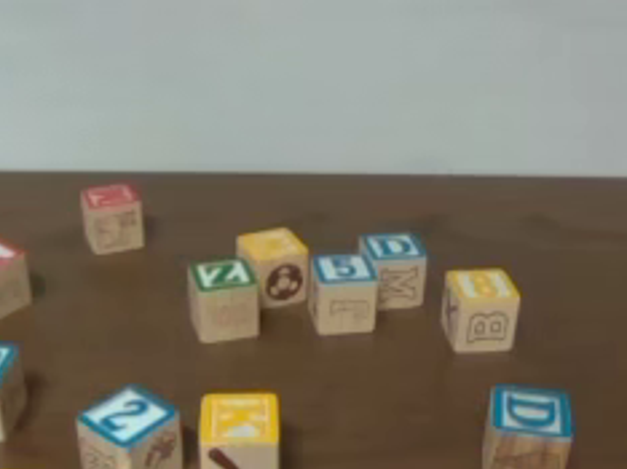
In this photo, the way the patterned cube @ (127, 427) must go, left or right, to reach the yellow-faced cube @ (478, 306) is right.
The vertical direction in the picture that takes the yellow-faced cube @ (478, 306) to the patterned cube @ (127, 427) is down.
